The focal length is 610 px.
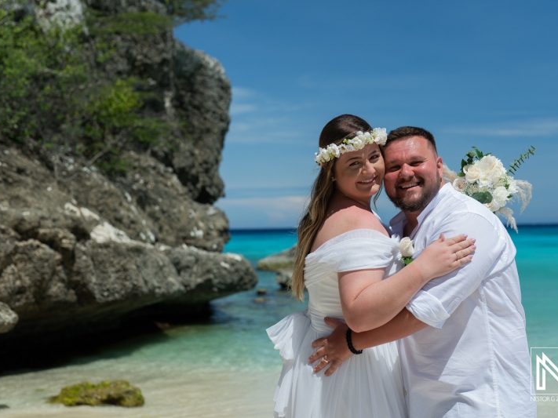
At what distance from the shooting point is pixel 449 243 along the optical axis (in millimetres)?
2796

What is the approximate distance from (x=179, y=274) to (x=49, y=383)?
11.5 feet

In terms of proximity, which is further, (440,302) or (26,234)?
(26,234)

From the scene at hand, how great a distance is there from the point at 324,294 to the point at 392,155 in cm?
83

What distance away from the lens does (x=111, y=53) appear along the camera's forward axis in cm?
1288

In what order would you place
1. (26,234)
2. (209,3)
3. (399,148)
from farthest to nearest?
(209,3)
(26,234)
(399,148)

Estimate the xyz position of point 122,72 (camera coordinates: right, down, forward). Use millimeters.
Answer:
(-3641, -3184, 14198)

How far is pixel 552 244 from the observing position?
179ft

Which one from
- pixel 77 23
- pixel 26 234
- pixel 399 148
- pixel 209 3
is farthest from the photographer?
pixel 209 3

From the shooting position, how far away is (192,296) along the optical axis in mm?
12501

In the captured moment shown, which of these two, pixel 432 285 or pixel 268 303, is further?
pixel 268 303

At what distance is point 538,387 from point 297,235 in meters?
6.99

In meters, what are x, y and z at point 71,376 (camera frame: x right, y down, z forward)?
(-3.02, 2.44, 8.84)

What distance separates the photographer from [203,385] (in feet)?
28.5

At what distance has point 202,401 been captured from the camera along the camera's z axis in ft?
25.5

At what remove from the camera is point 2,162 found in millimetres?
8628

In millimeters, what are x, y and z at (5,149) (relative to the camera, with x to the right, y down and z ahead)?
(-4090, -893, 9120)

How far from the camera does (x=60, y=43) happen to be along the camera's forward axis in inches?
446

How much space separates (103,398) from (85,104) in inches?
235

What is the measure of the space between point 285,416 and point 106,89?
9.79 meters

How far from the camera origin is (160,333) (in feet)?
41.1

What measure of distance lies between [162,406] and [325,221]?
5.08 metres

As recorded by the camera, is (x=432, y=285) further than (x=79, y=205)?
No
